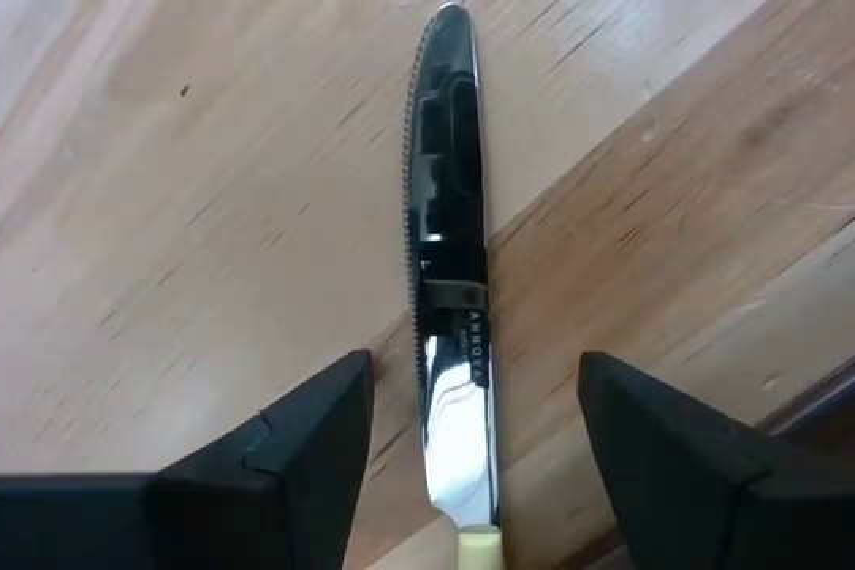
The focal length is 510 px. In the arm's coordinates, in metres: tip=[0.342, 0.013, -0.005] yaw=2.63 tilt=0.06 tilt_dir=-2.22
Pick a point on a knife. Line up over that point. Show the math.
Knife: pixel (450, 301)
Spot straight below the gripper: (488, 378)
Gap right in the image ≈ -0.008 m
Gap up in the image ≈ 0.021 m
Image right, in the arm's axes = (cos(yaw), sin(yaw)) = (cos(2.63), sin(2.63)) = (-0.872, 0.490)
Image up, in the arm's axes = (-sin(yaw), cos(yaw)) = (-0.490, -0.872)
Move = gap right * image right + gap up * image up = -0.008 * (-0.872, 0.490) + 0.021 * (-0.490, -0.872) = (-0.003, -0.022) m
Target = tip + move = (0.342, 0.013) + (-0.003, -0.022) = (0.339, -0.009) m
Length of the move = sqrt((-0.003)^2 + (-0.022)^2) = 0.022 m
Lined up already (within 0.02 m)? 0.022 >= 0.02, so no
